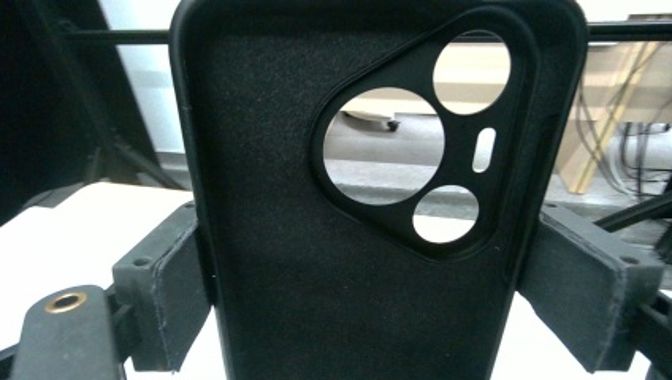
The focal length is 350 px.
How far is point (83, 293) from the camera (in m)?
0.061
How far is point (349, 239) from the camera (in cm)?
7.9
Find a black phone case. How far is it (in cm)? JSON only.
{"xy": [354, 301], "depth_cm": 8.5}
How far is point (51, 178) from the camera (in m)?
1.294
